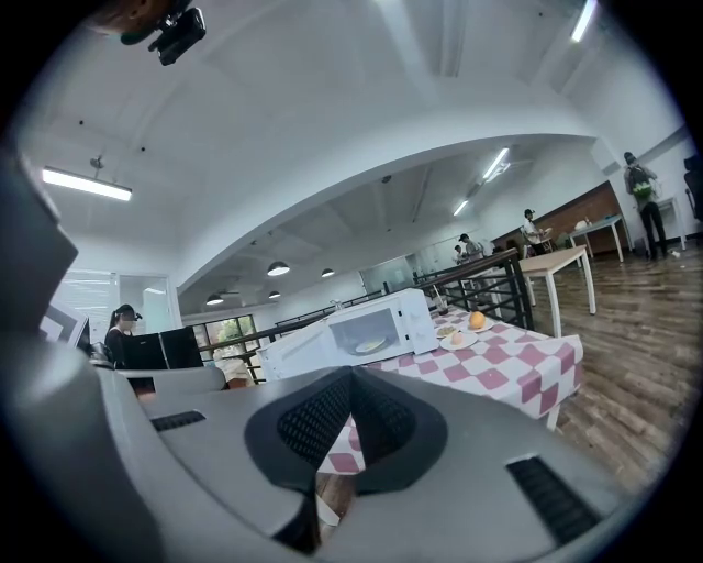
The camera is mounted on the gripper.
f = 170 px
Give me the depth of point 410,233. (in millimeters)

4509

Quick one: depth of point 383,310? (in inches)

26.9

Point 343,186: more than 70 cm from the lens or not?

yes

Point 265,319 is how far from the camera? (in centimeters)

505.5

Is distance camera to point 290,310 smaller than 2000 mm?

no

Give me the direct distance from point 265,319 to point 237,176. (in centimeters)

445.6

